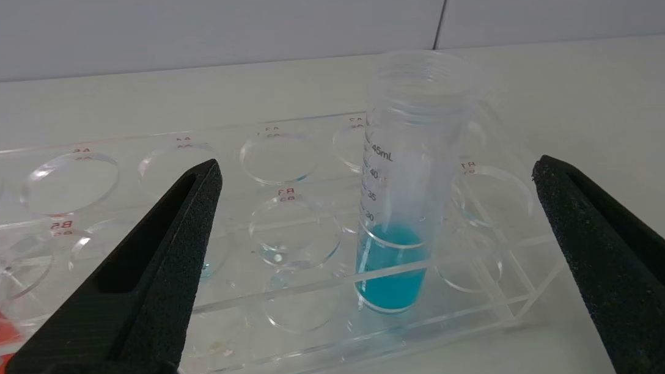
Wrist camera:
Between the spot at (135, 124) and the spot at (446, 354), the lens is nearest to the spot at (446, 354).
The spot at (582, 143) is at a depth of 11.5 inches.
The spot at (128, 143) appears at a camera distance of 10.6 inches.
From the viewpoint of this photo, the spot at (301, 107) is 12.0 inches away.
